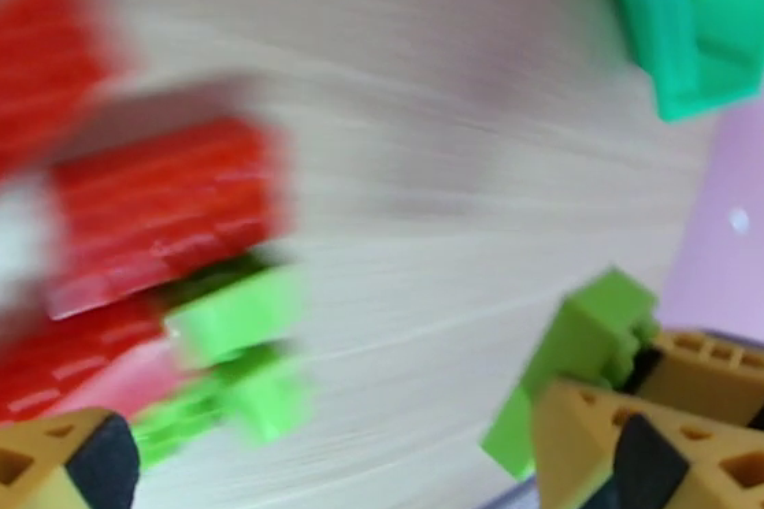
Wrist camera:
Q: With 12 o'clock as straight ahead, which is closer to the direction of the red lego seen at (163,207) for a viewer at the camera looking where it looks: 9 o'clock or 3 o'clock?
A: 9 o'clock
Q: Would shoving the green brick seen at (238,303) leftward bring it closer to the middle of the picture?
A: no
